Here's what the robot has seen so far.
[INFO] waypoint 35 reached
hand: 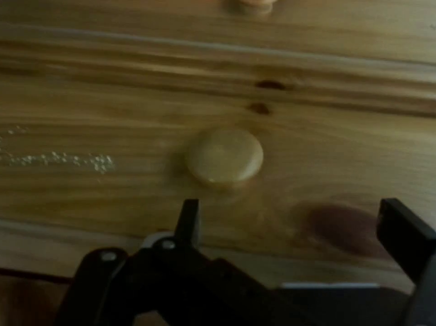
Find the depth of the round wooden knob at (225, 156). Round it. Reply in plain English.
Its depth is about 8 inches.
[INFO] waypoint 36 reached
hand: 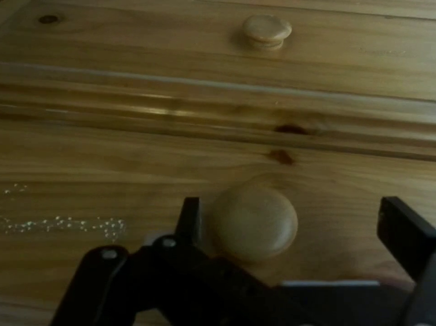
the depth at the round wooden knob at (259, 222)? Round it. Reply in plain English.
It's about 7 inches away.
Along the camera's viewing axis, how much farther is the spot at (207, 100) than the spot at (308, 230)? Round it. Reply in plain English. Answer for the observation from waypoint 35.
The spot at (207, 100) sits 3 inches further back.
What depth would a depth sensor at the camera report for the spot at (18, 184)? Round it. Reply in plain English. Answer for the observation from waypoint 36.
Maybe 8 inches.
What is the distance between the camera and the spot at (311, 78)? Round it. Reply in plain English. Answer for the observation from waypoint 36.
11 inches, roughly.
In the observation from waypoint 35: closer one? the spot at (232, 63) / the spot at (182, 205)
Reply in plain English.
Looks like the spot at (182, 205).
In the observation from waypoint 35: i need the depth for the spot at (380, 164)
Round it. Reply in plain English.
8 inches from the camera.
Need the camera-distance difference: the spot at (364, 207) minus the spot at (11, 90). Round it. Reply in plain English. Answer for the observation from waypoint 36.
Around -2 inches, I think.
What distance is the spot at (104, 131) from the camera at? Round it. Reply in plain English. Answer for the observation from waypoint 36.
9 inches, roughly.
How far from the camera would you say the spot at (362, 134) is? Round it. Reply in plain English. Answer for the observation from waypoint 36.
The depth is 9 inches.
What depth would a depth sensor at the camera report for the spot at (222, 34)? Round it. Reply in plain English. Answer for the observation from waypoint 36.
Around 13 inches.
